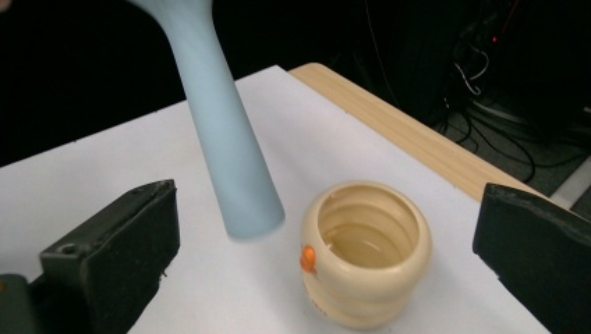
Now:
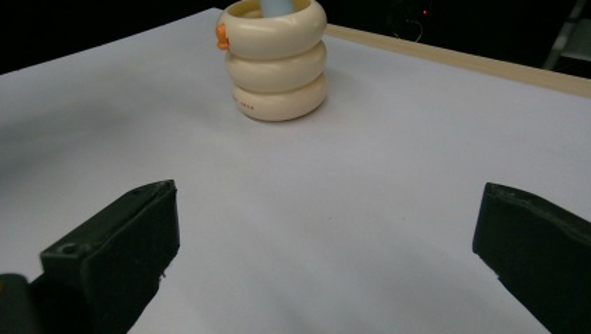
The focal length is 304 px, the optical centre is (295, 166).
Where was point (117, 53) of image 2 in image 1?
[173, 132]
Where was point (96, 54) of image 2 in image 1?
[152, 129]
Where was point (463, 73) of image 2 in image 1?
hidden
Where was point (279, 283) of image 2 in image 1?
out of view
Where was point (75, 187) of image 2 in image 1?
out of view
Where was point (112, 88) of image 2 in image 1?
hidden
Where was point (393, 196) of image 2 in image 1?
out of view
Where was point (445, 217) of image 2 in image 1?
out of view
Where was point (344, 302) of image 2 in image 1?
out of view
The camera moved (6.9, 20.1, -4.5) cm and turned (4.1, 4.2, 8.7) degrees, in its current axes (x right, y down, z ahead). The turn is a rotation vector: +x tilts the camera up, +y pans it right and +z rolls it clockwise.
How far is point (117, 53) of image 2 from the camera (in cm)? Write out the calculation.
Same point in image 1: (173, 132)
Lens distortion: small
With the camera's turn undone = (173, 132) rotated by (-4.1, -4.2, -8.7) degrees = (145, 174)
Disparity in y = 174 - 53 = 121 px
Pixels from centre = 174 - 166 = 8 px
Depth = (focal length * move down - pixels from centre * move ahead) / disparity = (304 * 20.1 - 8 * (-4.5)) / 121 = (6110.4 - (-36)) / 121 = 6146.4 / 121 = 50.8 cm
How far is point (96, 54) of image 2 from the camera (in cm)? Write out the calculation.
Same point in image 1: (152, 129)
Lens distortion: small
With the camera's turn undone = (152, 129) rotated by (-4.1, -4.2, -8.7) degrees = (122, 174)
Disparity in y = 174 - 54 = 120 px
Pixels from centre = 174 - 166 = 8 px
Depth = (focal length * move down - pixels from centre * move ahead) / disparity = (304 * 20.1 - 8 * (-4.5)) / 120 = (6110.4 - (-36)) / 120 = 6146.4 / 120 = 51.2 cm
